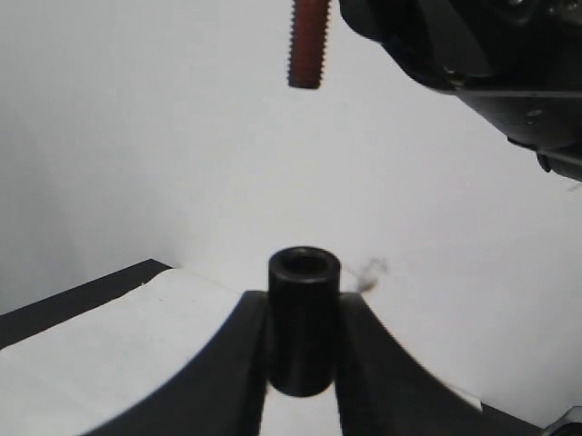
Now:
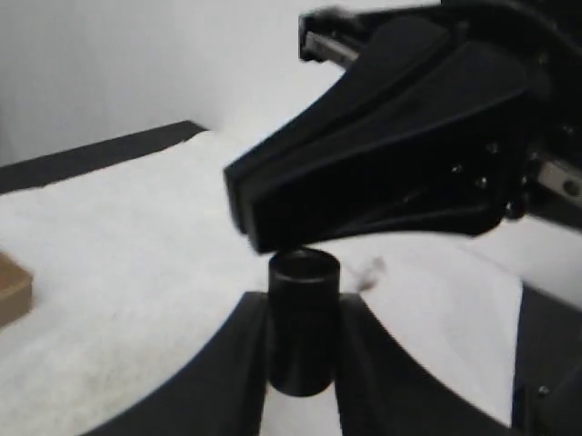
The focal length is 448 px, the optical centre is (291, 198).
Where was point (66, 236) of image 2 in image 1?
[20, 389]
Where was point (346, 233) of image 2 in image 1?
moved
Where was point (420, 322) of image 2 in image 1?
out of view
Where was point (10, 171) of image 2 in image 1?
out of view
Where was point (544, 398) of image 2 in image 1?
out of view
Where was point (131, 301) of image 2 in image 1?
out of view
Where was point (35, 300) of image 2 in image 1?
out of view
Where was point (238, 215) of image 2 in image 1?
moved
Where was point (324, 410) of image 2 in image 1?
out of view
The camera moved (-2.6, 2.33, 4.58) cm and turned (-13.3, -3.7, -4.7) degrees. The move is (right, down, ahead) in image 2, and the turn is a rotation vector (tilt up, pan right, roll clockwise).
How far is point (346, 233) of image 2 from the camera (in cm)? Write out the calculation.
In image 1: it moved, so can't triangulate
Depth ≈ 12.1 cm
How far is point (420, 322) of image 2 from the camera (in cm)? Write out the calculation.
In image 1: out of view, so can't triangulate
Depth ≈ 55.9 cm
